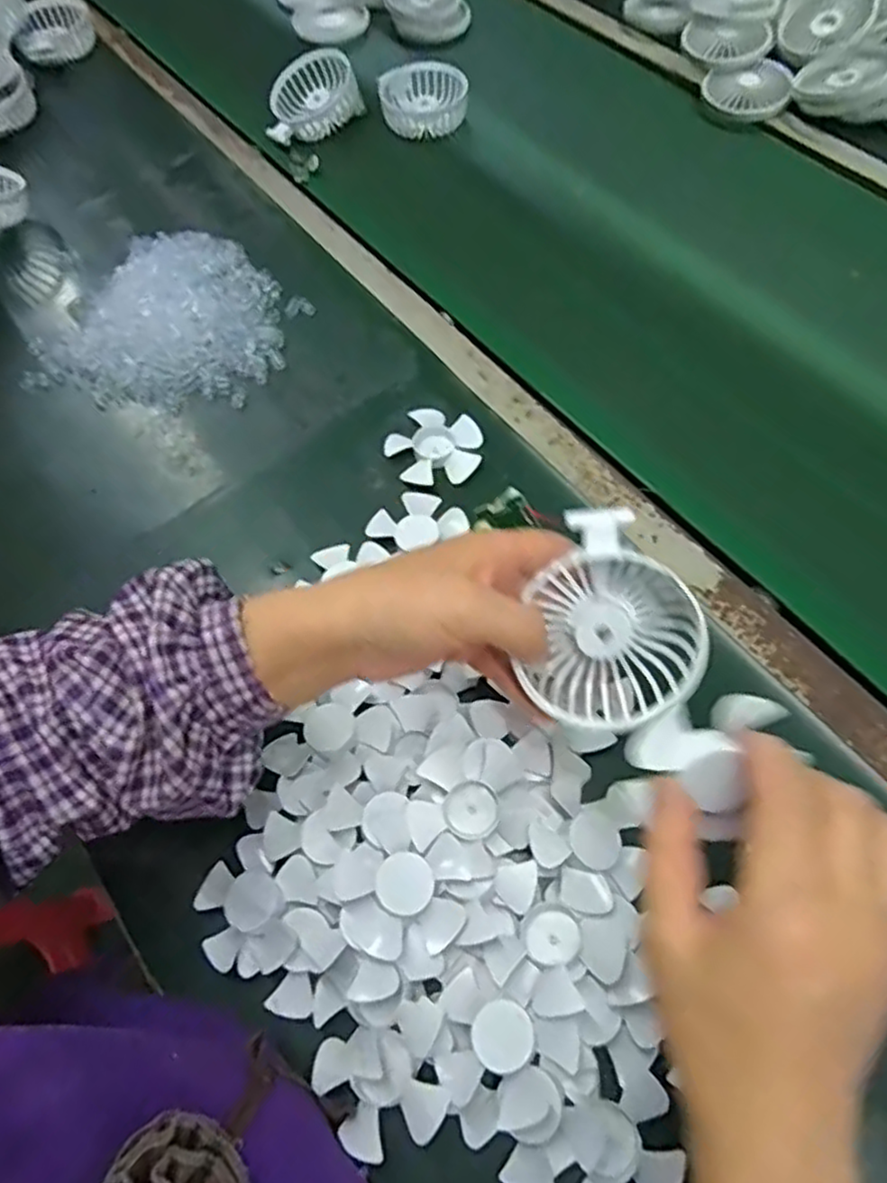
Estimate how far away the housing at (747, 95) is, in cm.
73.4
